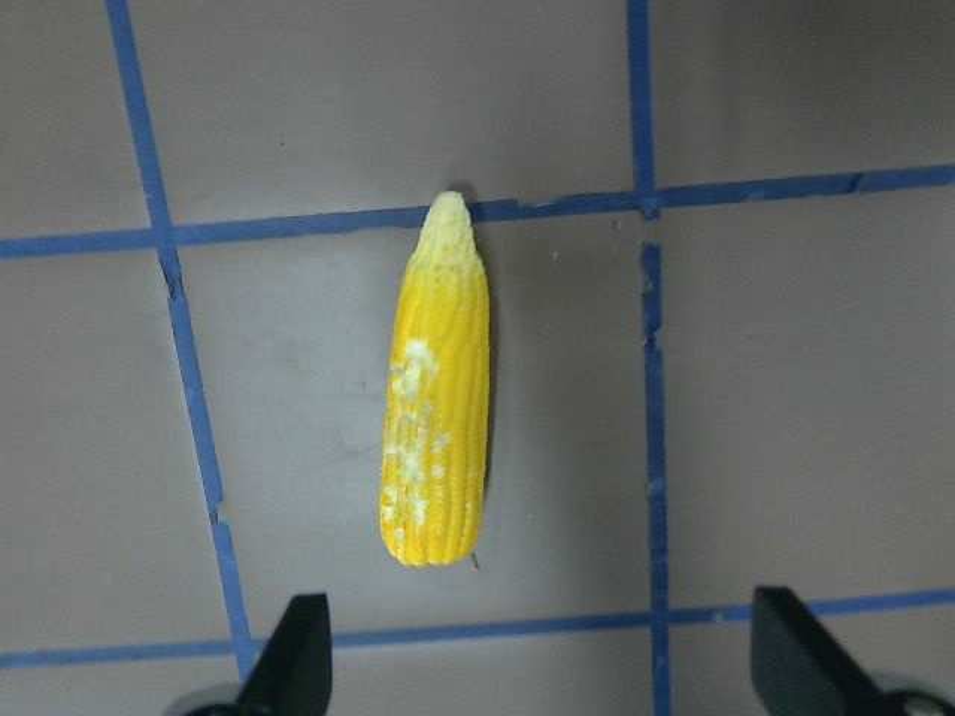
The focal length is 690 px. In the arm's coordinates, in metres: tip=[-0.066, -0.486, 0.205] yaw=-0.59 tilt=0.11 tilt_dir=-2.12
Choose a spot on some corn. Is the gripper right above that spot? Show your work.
Corn: at (436, 413)
Spot straight below the gripper: (506, 384)
Gap right in the image ≈ -0.034 m
Gap up in the image ≈ -0.002 m
Image right, in the arm's axes = (cos(yaw), sin(yaw)) = (cos(-0.59), sin(-0.59)) = (0.831, -0.556)
Image up, in the arm's axes = (-sin(yaw), cos(yaw)) = (0.556, 0.831)
Move = gap right · image right + gap up · image up = -0.034 · (0.831, -0.556) + (-0.002) · (0.556, 0.831) = (-0.029, 0.017) m
Target = tip + move = (-0.066, -0.486) + (-0.029, 0.017) = (-0.095, -0.469) m
Distance to move = √((-0.029)² + 0.017²) = 0.034 m
Lined up (within 0.02 m)? 0.034 ≥ 0.02, so no
